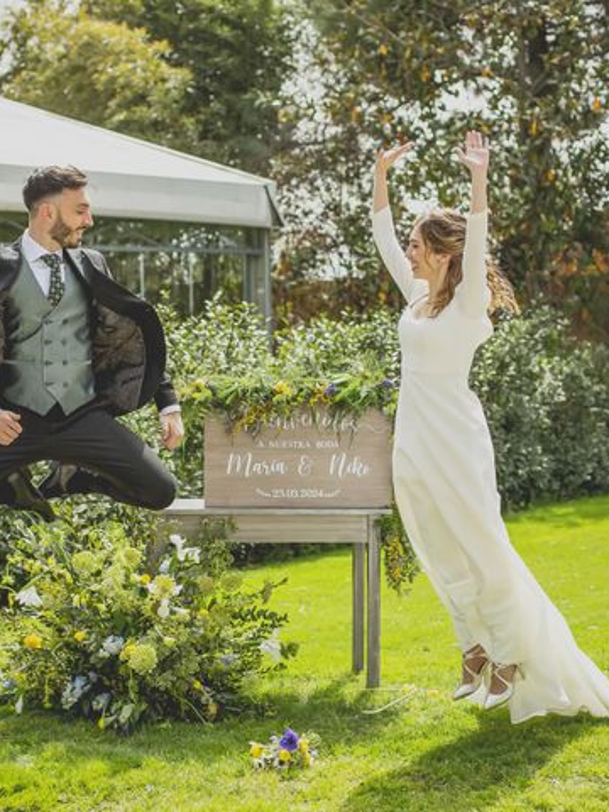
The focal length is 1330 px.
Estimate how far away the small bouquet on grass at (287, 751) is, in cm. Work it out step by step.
Edge pixels: (249, 752), (314, 747)
Real size ≈ 24.2 cm
Size in pixels = √((314 − 249)² + (752 − 747)²) = 65 px
Distance = focal length × real size ÷ size in pixels = 1330 × 24.2 ÷ 65 = 495.2 cm
